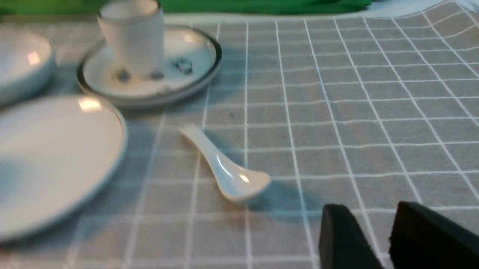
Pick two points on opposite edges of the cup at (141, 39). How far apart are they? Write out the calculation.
Actual size ≈ 6.8 cm
Edge pixels: (105, 39), (163, 39)
Size in the image = 163 − 105 = 58 px
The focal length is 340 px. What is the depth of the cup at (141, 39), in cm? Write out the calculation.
Distance from the camera = focal length × actual size ÷ size in the image = 340 × 6.8 ÷ 58 = 39.9 cm
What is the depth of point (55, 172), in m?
0.334
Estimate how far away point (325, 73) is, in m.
0.451
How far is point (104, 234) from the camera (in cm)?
28.7
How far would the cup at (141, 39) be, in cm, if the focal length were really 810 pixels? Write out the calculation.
Distance from the camera = focal length × actual size ÷ size in the image = 810 × 6.8 ÷ 58 = 95.0 cm
